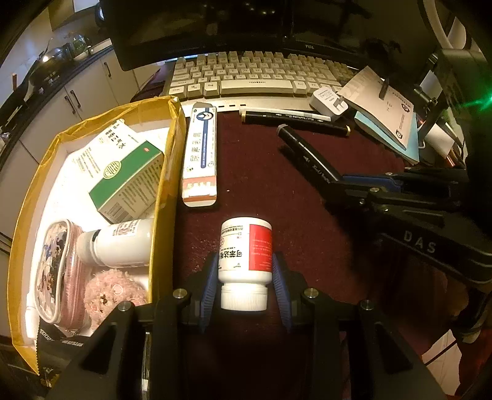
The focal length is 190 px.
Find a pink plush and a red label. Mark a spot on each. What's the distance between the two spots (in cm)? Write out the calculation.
Pink plush: pixel (111, 286), depth ≈ 9.6 cm
Red label: pixel (260, 235), depth ≈ 11.3 cm
Gap across the image ≈ 10.6 cm
Depth gap = 11.3 - 9.6 = 1.7 cm
Straight-line distance = √(gap across the image² + depth gap²) = √(10.6² + 1.7²) = 10.7 cm
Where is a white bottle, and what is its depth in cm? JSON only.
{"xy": [122, 245], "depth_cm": 10.8}
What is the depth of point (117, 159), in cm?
13.1
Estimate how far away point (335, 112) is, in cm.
21.7
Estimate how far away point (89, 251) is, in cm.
10.6
